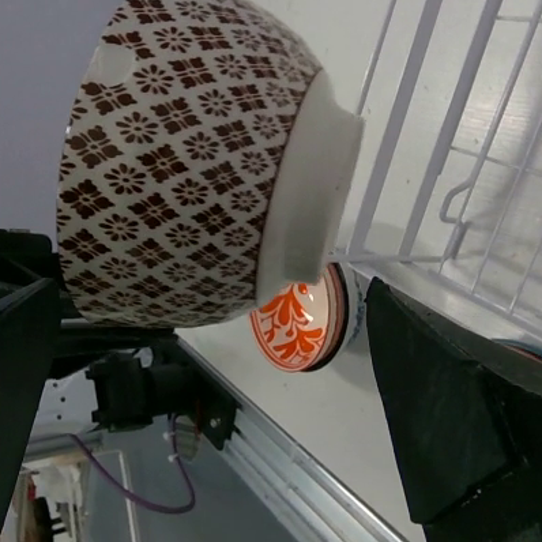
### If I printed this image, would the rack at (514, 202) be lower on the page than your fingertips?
No.

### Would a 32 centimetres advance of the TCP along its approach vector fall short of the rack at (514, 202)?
no

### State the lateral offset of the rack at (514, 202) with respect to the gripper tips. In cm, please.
Best guess: 20.0 centimetres to the right.

